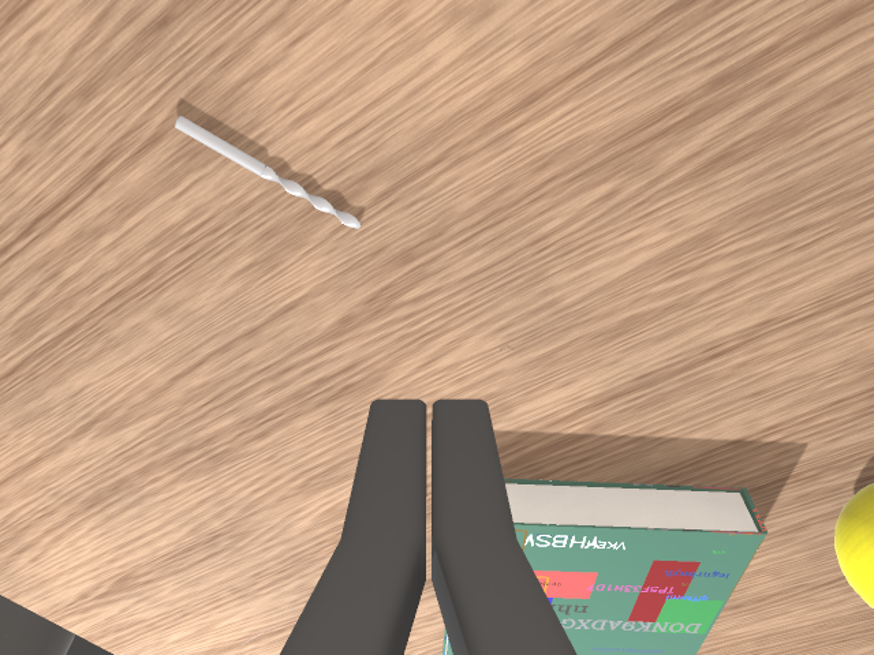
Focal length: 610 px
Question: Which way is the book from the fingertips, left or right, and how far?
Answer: 8.2 centimeters to the right

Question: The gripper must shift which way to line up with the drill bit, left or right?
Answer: left

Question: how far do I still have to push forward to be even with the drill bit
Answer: about 9.1 centimeters

